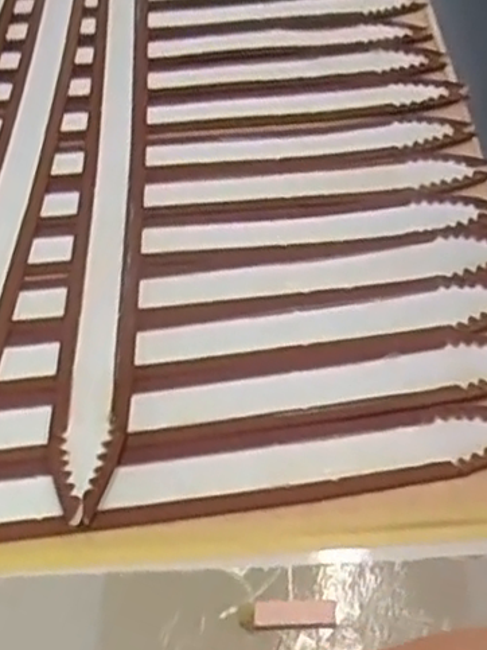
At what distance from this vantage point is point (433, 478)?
356 mm

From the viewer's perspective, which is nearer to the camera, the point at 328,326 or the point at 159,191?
the point at 328,326

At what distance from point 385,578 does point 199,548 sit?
0.235 ft

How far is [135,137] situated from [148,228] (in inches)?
3.14

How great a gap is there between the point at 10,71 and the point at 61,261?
0.200 m

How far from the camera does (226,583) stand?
0.329 m

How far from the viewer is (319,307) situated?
42.5 centimetres

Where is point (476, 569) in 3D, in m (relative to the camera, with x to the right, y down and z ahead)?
(0.088, 0.092, 0.330)

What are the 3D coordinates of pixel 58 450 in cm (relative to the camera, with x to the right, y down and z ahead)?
(-7.7, 5.2, 37.0)

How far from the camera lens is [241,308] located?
42.7 cm

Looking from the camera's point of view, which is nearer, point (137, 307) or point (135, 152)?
point (137, 307)

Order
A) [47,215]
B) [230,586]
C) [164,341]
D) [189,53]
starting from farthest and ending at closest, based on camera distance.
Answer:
[189,53]
[47,215]
[164,341]
[230,586]

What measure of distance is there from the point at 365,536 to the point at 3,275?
0.226 metres

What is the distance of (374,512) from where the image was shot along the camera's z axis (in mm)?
346

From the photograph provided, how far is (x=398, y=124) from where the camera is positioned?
52.4cm

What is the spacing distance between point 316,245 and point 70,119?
19.1cm

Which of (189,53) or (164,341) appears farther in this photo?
(189,53)

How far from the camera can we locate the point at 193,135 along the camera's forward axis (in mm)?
534

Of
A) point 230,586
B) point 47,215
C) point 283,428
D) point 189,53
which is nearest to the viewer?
point 230,586

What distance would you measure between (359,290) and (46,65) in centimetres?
28.2

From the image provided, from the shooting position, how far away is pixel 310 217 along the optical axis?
470 mm

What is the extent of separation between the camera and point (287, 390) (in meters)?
0.389

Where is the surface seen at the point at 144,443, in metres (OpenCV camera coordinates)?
(-0.042, 0.050, 0.374)
